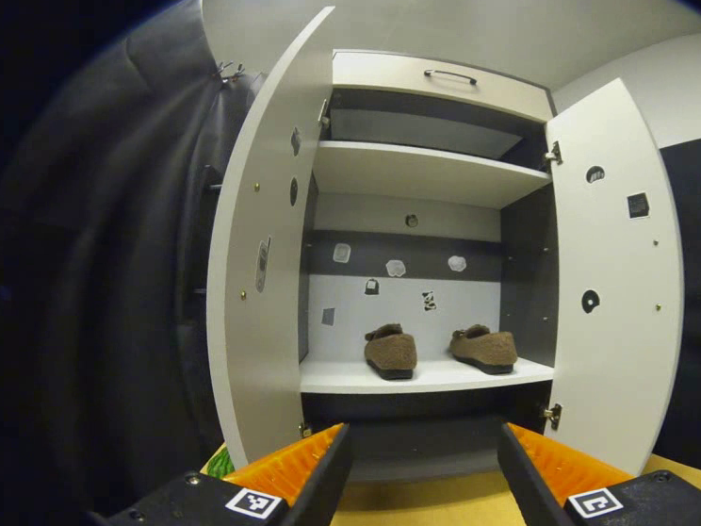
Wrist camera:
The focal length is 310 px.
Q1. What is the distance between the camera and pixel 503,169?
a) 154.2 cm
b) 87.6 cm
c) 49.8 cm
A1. c

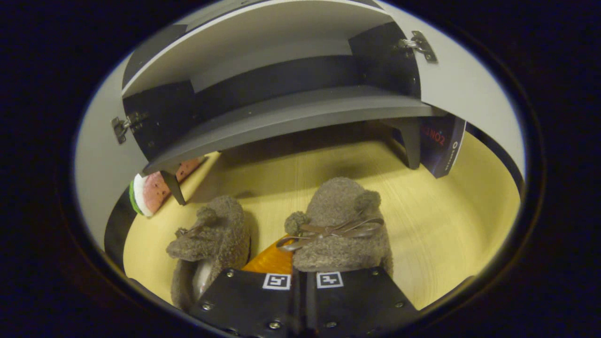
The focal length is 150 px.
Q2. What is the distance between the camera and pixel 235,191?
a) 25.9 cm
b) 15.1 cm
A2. a

